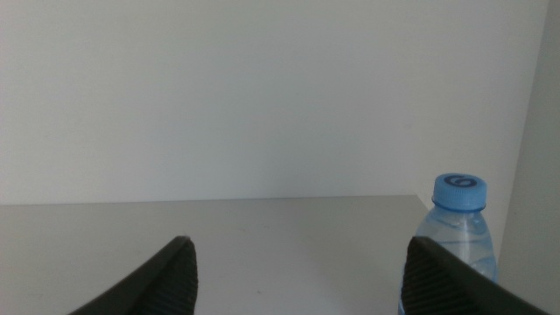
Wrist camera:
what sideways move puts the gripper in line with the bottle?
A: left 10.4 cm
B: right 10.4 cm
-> B
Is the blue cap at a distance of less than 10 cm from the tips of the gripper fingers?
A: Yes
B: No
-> B
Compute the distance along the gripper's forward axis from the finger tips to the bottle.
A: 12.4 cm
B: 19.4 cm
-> A
